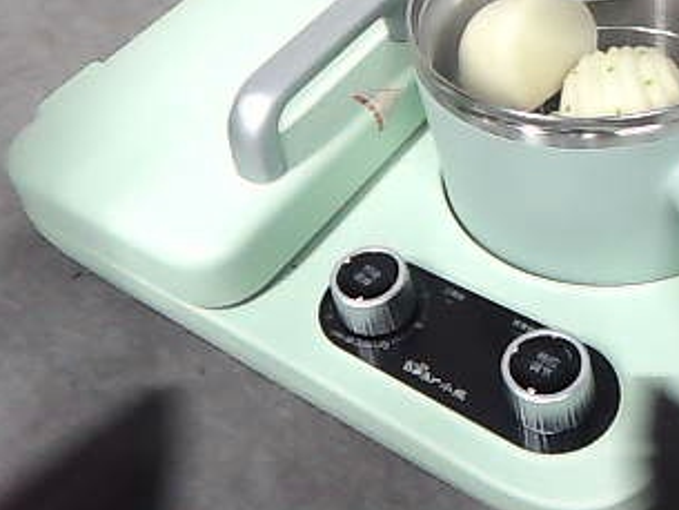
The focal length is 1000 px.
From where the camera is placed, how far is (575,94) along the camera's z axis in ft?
1.33

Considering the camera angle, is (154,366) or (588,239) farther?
(154,366)

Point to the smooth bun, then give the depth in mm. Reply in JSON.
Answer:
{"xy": [522, 47], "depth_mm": 426}

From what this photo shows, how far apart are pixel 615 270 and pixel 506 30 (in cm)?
11.6

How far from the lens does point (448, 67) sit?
0.42 meters

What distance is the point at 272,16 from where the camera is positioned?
0.53 metres

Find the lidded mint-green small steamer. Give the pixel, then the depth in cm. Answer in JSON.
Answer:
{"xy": [606, 201], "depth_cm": 36.7}

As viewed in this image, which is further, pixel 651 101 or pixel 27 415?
pixel 27 415

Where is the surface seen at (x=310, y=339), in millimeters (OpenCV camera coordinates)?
(-12, 35, 425)

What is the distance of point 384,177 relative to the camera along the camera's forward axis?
477 mm

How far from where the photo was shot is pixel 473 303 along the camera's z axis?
0.41 meters

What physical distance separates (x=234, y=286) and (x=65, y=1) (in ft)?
1.40

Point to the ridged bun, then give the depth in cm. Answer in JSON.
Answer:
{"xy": [626, 79], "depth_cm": 39.1}

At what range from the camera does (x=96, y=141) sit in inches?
19.40

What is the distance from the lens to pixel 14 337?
54.6cm

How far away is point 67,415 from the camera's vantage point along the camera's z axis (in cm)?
50.3

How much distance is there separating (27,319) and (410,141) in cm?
22.9

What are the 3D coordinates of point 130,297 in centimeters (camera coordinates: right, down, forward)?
(-11.1, 2.2, 54.7)

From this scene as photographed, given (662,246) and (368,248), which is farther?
(368,248)

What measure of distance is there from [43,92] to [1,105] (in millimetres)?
29
